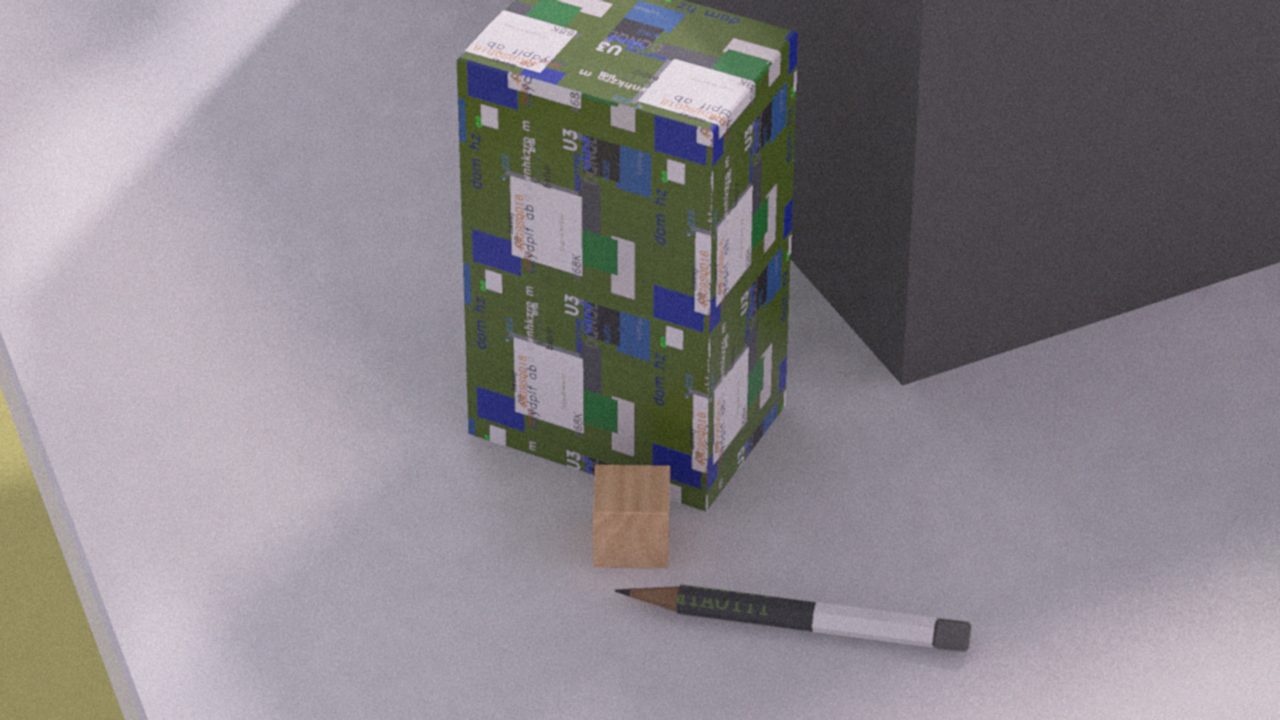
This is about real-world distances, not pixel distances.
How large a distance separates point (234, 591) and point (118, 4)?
0.358m

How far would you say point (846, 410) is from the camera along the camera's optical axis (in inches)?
55.31

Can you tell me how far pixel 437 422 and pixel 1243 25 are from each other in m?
0.313

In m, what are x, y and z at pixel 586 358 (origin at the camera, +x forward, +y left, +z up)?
(1.345, 0.018, 0.001)

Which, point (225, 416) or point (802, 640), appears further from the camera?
point (225, 416)

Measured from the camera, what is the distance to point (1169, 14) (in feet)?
4.497

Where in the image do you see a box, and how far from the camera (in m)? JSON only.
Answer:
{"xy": [627, 234], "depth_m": 1.304}

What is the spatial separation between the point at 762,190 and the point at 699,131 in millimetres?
62

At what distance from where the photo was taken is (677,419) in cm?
134.2

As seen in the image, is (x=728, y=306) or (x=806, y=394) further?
(x=806, y=394)

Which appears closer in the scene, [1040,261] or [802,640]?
[802,640]

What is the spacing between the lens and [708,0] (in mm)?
1473

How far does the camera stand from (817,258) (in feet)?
4.759

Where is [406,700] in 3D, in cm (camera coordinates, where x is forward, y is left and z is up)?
(129.0, 7.5, -11.0)

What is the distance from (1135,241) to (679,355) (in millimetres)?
198

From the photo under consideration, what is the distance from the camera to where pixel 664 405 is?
1341 millimetres

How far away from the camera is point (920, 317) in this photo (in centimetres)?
140.0

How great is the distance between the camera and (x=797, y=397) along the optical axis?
55.53 inches
